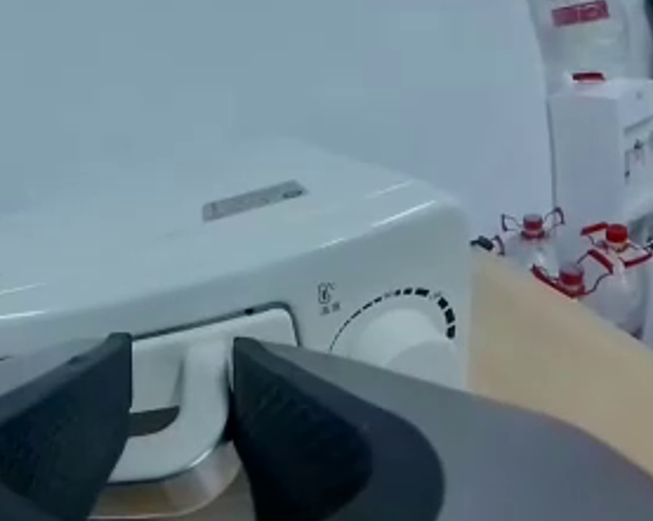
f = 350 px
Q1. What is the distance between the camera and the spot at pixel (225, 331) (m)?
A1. approx. 0.119 metres

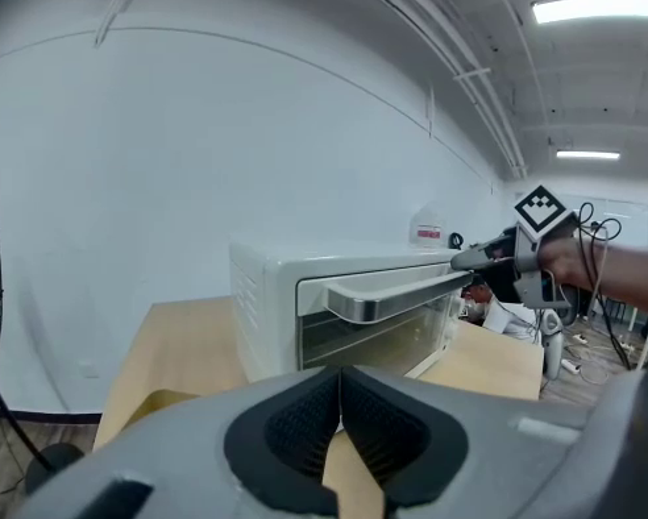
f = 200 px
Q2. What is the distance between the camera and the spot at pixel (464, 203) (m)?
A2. approx. 2.232 metres

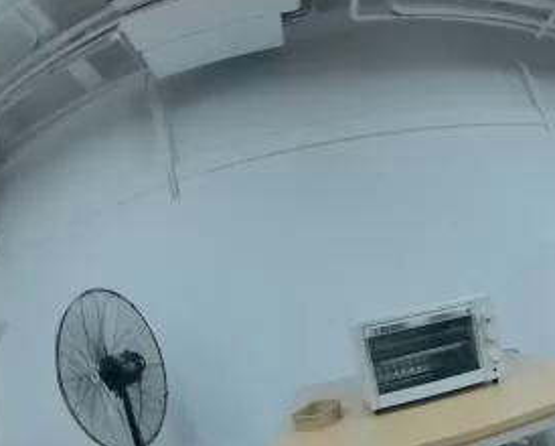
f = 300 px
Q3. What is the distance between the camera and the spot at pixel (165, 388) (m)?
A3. approx. 1.301 metres

